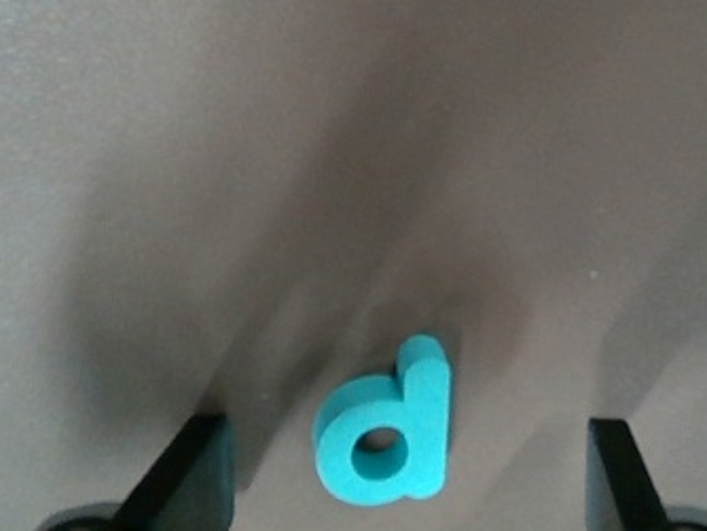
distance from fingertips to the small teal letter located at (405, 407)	0.023 meters.
